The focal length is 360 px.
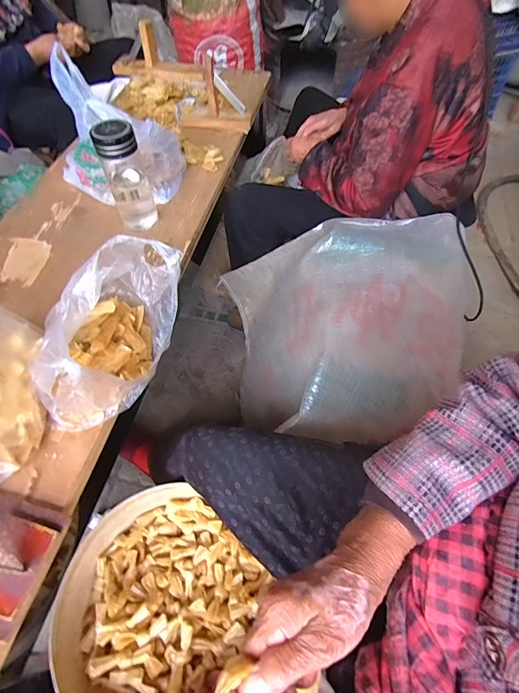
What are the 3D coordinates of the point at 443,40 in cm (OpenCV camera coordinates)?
(29.9, -49.5, 58.8)

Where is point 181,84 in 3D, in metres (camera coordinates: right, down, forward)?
(-0.222, -0.745, 1.033)

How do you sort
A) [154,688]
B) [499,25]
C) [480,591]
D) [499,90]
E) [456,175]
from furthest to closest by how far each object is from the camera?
[499,90]
[499,25]
[456,175]
[154,688]
[480,591]

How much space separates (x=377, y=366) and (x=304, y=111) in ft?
2.955

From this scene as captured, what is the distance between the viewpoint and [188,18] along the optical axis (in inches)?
53.02

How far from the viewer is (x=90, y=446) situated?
0.477 m

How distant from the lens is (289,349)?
713 millimetres

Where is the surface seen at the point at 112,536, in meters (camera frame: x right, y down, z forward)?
(-0.236, 0.305, 0.582)

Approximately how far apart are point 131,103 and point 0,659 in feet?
3.698

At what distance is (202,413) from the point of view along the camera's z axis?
1.015 metres

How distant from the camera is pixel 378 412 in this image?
2.159 ft

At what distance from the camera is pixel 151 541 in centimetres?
59.2

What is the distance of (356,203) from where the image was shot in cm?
77.0

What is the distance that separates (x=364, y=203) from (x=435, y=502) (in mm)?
637

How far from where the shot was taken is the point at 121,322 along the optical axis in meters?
0.538

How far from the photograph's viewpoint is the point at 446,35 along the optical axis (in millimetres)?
585

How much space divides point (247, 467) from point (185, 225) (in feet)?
1.617

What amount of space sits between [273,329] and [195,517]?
40.3 centimetres

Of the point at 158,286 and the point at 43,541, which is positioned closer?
the point at 43,541

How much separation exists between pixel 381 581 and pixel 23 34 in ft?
5.439

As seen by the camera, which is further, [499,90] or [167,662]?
[499,90]

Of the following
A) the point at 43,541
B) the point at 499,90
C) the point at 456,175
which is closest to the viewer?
the point at 43,541

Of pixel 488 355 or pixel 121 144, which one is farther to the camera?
pixel 488 355
